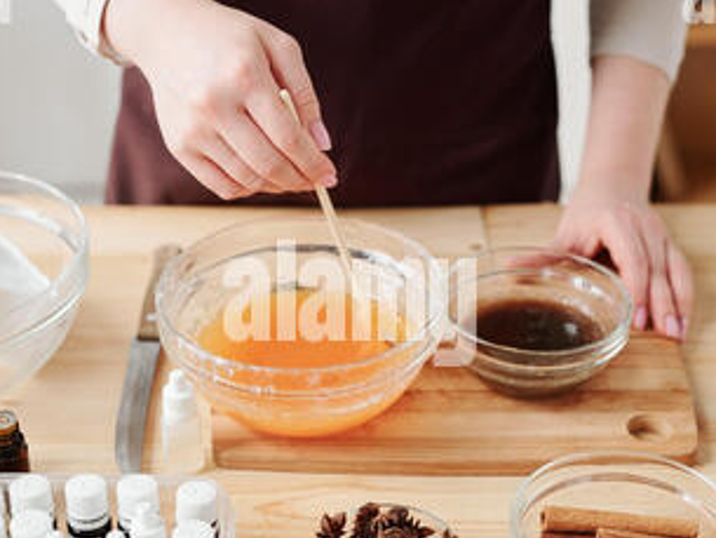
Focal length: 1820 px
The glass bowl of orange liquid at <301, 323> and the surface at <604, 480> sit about 19.4 centimeters from each other.
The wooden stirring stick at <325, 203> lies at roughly 98.6 centimeters from the camera.
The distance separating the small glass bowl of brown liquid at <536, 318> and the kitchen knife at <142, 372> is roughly 23.0 centimeters.
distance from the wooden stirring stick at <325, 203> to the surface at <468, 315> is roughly 12.6 centimeters
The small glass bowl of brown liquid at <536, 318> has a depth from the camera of 106.1 centimeters.
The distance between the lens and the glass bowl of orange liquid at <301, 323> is 103.0 centimeters.
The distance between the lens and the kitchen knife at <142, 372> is 104.0 centimeters.
